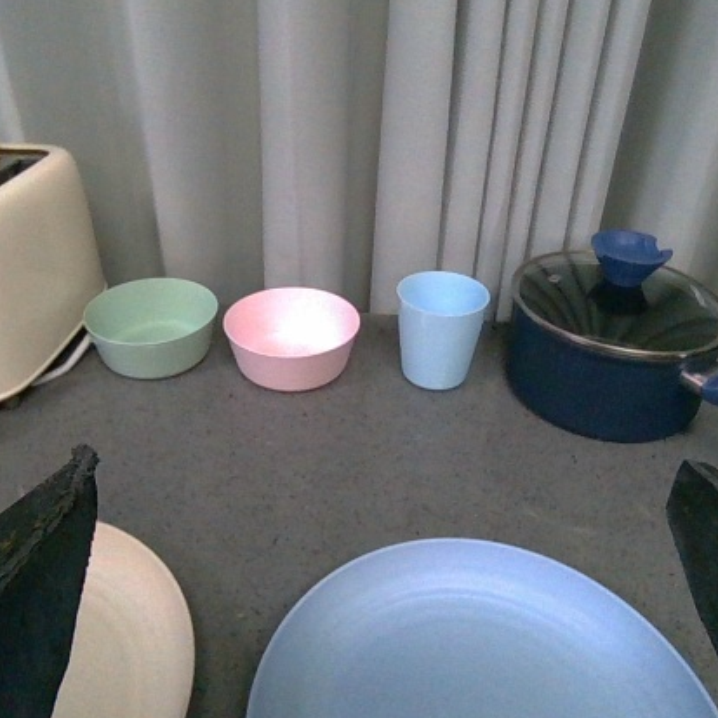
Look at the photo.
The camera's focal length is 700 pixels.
Q: Lateral offset, tool tip to the cream-beige plate @ x=138, y=630?
A: left by 105 millimetres
Q: Lateral offset, tool tip to the dark blue lidded pot @ x=616, y=343?
A: right by 200 millimetres
Q: Lateral offset, tool tip to the light blue plate @ x=477, y=647?
A: right by 76 millimetres
Q: Does the hand have to go higher or lower in its camera image to point at the light blue plate @ x=477, y=647?
A: down
Q: depth of the dark blue lidded pot @ x=616, y=343
A: 489 millimetres
Q: Given the gripper's current pointing direction, how far ahead of the fingertips is the cream-beige plate @ x=138, y=630?
A: 159 millimetres
Q: The light blue plate @ x=477, y=647: how far in front of the fingers, along the direction the hand points?
A: 160 millimetres
Q: In this wrist-cam shot, should you move up or down to point straight at the cream-beige plate @ x=138, y=630?
A: down
